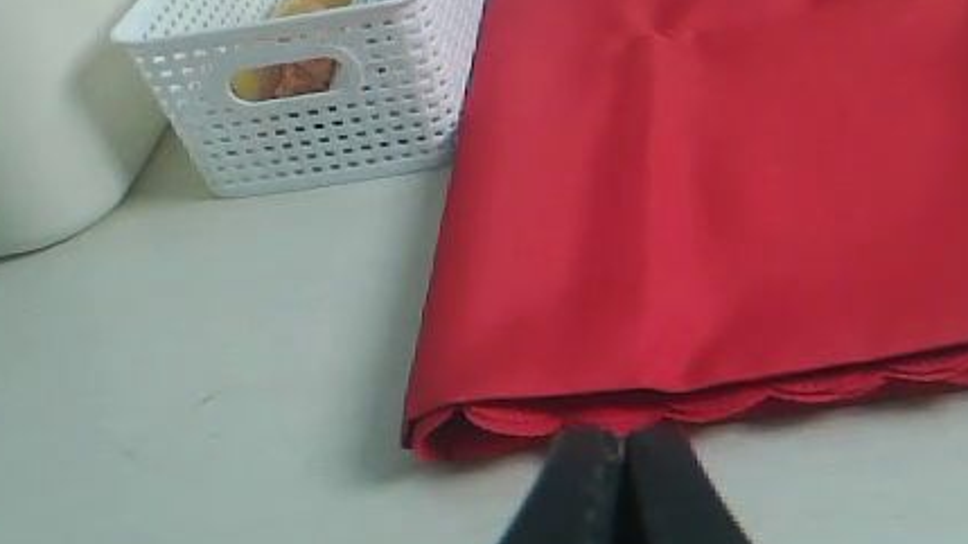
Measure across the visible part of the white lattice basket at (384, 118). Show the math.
Physical span ≈ 18.2 cm
Edge pixels: (133, 58), (484, 0)
Apparent span = √((484 − 133)² + (58 − 0)²) = 356 px
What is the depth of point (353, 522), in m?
0.356
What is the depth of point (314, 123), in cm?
51.1
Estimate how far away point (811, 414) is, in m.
0.357
